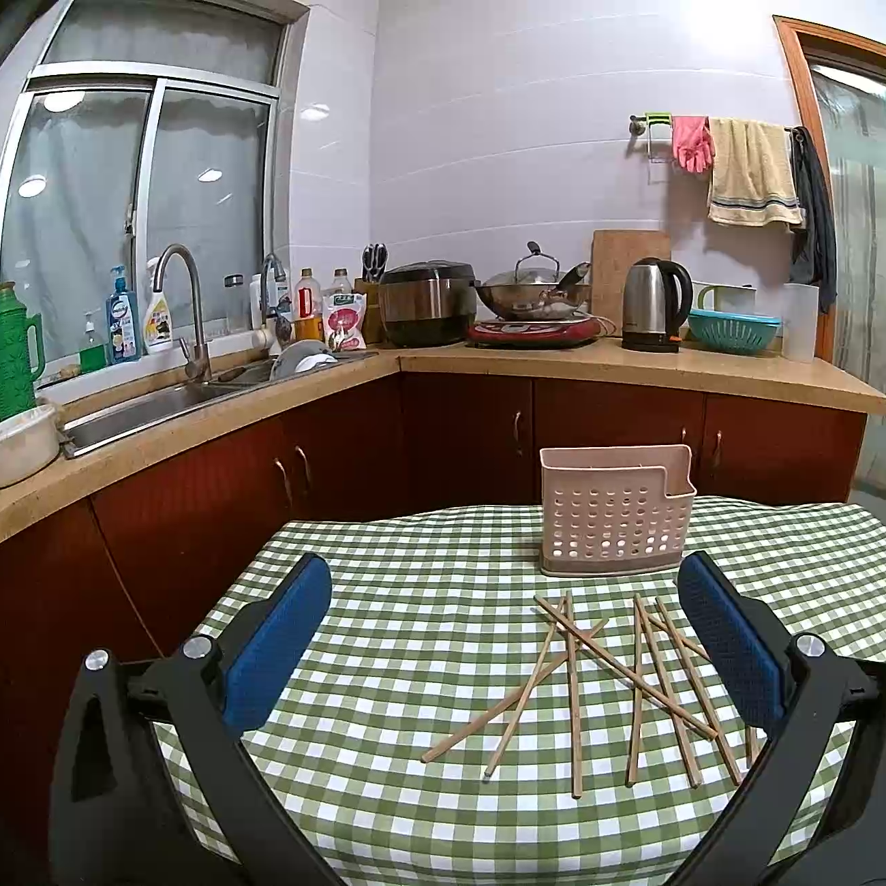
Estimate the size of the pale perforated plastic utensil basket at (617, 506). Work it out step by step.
True size ≈ 15.6 cm
Edge pixels: (616, 447), (619, 575)
Size in pixels = √((619 - 616)² + (575 - 447)²) = 128 px
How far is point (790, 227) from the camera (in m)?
0.918
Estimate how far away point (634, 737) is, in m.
0.265
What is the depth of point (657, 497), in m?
0.449
